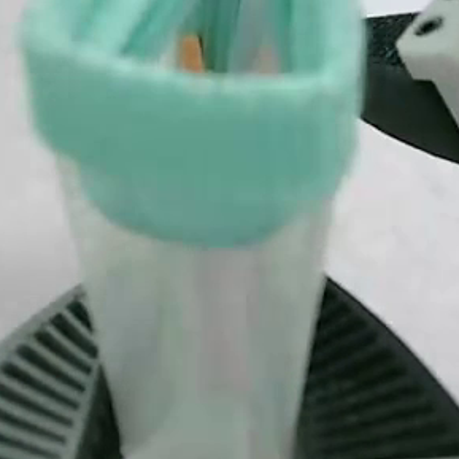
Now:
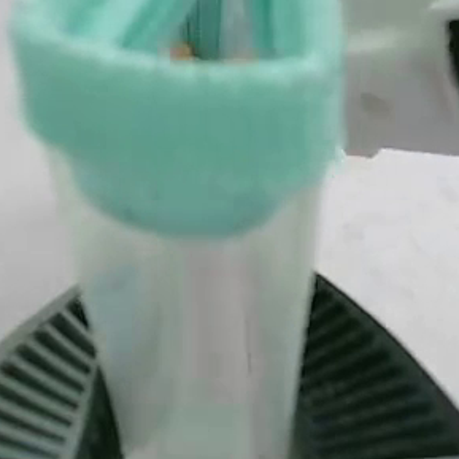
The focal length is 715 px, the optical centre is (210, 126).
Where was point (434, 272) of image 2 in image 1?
[422, 263]
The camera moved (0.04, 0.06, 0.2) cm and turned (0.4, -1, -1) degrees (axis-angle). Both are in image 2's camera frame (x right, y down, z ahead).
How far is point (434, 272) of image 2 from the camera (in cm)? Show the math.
Match in image 1: (422, 263)
Lens distortion: small
Corrected for the turn = (422, 263) rotated by (-0.4, 1, 1) degrees = (433, 273)
Disparity in x = 433 - 434 = -1 px, too small to triangulate
Depth ≈ 29.5 cm
